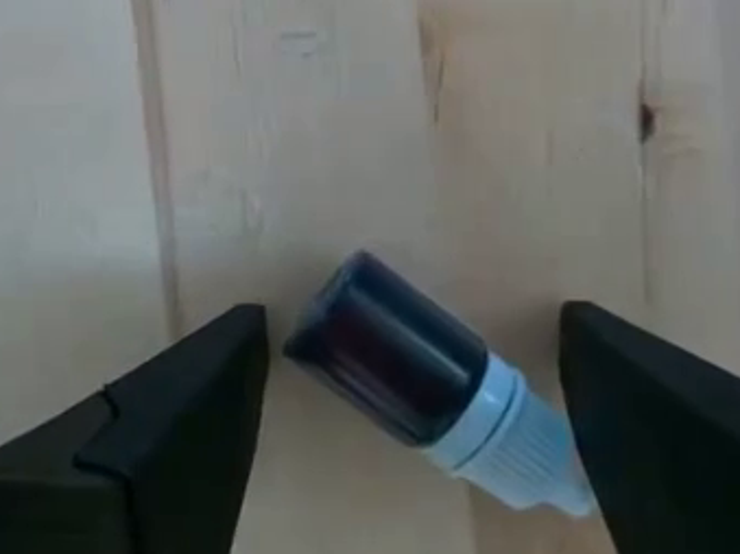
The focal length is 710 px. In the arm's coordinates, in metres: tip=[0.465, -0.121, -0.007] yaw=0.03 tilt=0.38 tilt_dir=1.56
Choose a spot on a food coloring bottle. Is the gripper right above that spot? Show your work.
Food coloring bottle: pixel (418, 387)
Where the gripper would land: (416, 339)
Offset right in the image ≈ -0.002 m
Offset up in the image ≈ -0.002 m
Image right, in the arm's axes = (cos(yaw), sin(yaw)) = (cos(0.03), sin(0.03)) = (1.000, 0.030)
Image up, in the arm's axes = (-sin(yaw), cos(yaw)) = (-0.030, 1.000)
Move = offset right · image right + offset up · image up = -0.002 · (1.000, 0.030) + (-0.002) · (-0.030, 1.000) = (-0.002, -0.002) m
New position = tip + move = (0.465, -0.121) + (-0.002, -0.002) = (0.463, -0.123) m
Length of the move = √((-0.002)² + (-0.002)²) = 0.003 m
Lined up (within 0.02 m)? 0.003 < 0.02, so yes
